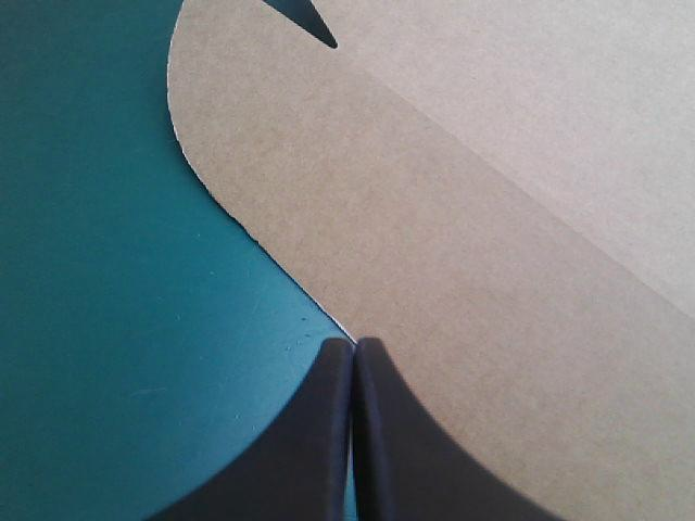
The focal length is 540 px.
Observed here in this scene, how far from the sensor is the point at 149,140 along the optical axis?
290mm

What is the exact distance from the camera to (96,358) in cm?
24.0

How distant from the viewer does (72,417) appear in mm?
229

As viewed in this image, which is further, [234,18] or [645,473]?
[234,18]

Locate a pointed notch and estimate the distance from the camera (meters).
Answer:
[311, 22], 0.321 meters

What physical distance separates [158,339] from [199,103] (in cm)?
13.2

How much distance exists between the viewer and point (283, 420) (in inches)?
3.30

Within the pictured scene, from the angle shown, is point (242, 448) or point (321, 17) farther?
point (321, 17)

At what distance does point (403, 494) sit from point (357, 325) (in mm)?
177

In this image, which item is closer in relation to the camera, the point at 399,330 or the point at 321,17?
the point at 399,330

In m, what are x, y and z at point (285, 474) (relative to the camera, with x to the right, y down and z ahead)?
(-0.008, 0.031, 0.069)

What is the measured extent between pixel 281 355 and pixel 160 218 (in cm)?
9.5

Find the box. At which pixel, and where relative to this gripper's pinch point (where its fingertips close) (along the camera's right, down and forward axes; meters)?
(489, 239), offset (0.067, -0.030, 0.134)

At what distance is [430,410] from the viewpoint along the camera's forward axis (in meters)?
0.224

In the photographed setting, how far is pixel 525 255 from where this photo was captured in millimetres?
252

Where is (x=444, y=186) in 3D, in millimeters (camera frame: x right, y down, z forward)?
(49, -25, 269)

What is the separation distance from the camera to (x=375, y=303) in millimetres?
245

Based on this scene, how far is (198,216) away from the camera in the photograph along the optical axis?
270 mm

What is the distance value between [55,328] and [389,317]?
152 mm
